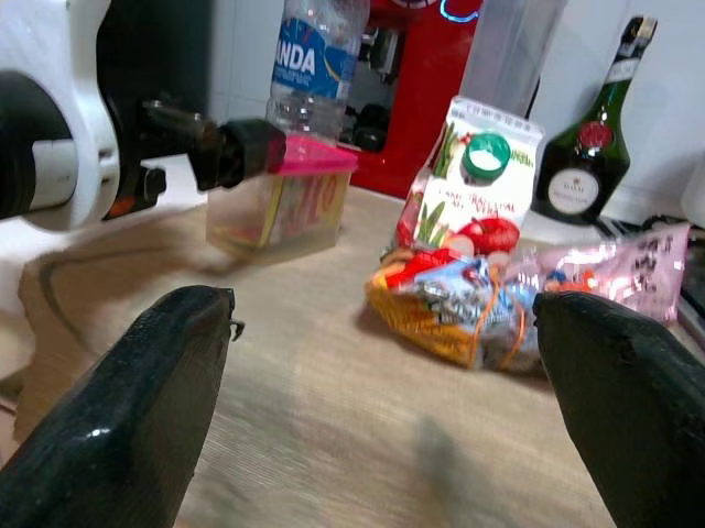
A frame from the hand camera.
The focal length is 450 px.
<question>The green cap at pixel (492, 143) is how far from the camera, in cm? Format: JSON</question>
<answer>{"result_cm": 27.8}</answer>
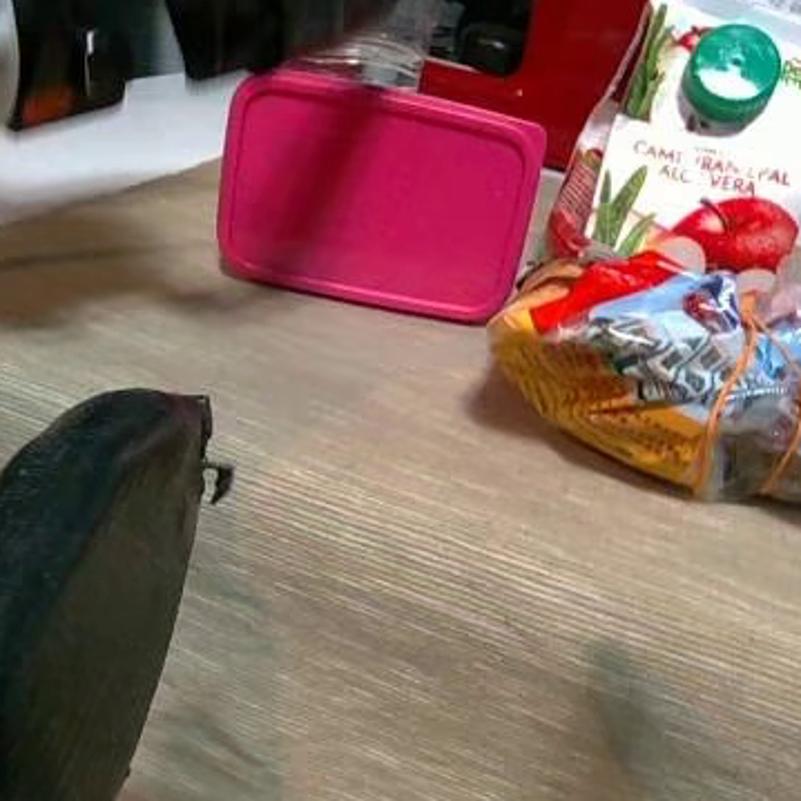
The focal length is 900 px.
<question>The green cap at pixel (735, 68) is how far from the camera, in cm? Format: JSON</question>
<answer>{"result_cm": 27.7}</answer>
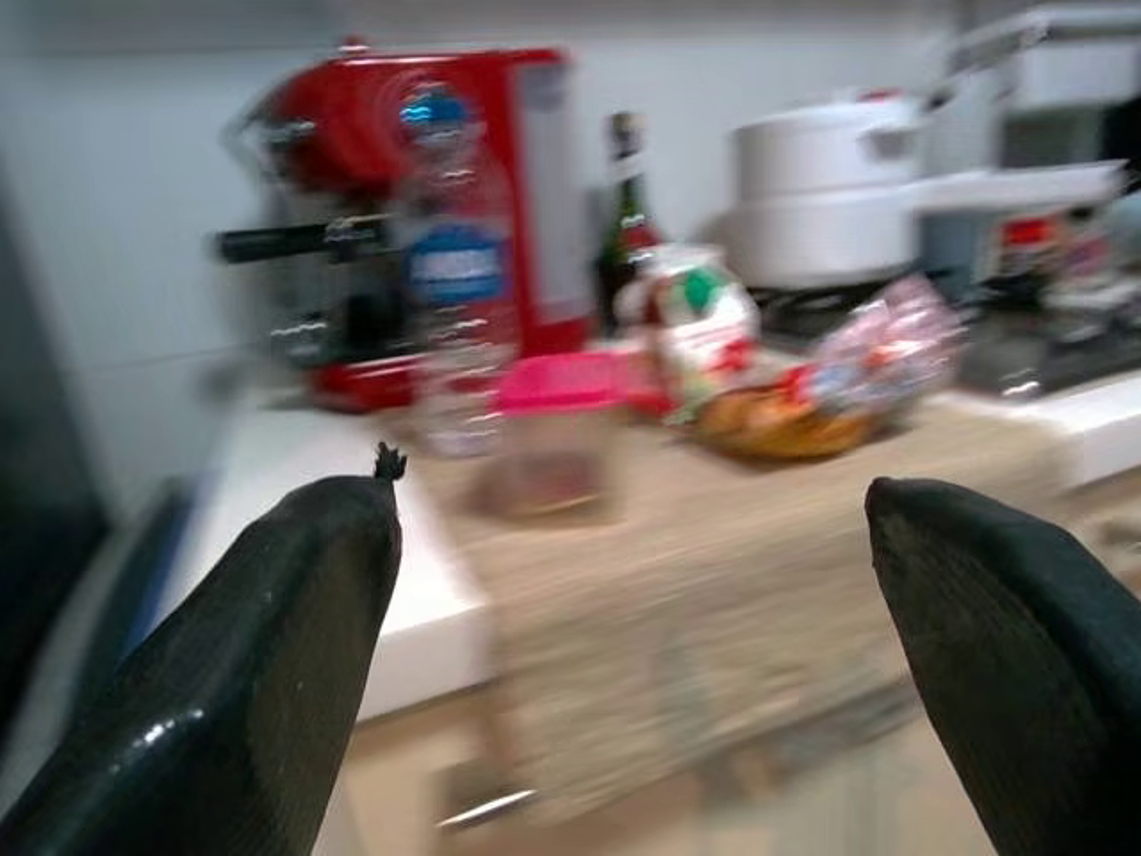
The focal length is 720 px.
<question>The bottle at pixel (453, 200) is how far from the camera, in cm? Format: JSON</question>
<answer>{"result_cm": 42.4}</answer>
